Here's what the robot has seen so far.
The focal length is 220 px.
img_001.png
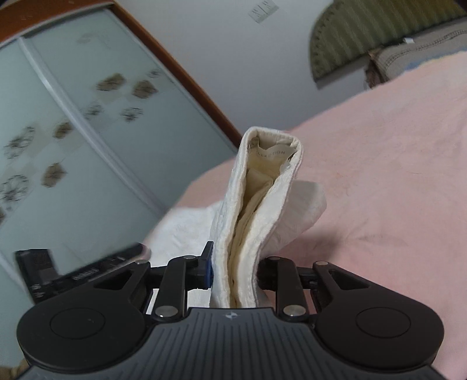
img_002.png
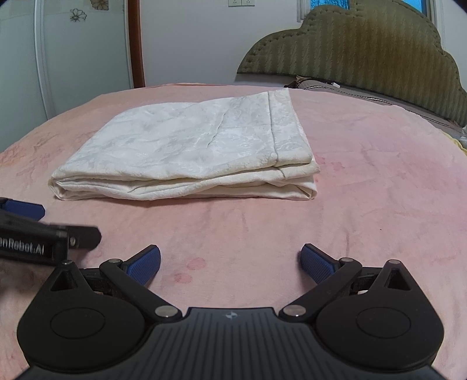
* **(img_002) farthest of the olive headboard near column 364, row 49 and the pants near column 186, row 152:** the olive headboard
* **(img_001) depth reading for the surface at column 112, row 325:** 4.5 cm
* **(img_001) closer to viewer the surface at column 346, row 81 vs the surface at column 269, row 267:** the surface at column 269, row 267
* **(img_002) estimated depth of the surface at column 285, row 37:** 103.6 cm
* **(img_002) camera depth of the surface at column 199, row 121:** 29.7 cm
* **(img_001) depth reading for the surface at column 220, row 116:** 154.4 cm
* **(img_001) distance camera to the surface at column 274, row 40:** 100.6 cm
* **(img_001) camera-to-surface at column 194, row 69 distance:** 138.5 cm
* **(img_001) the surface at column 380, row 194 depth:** 19.8 cm
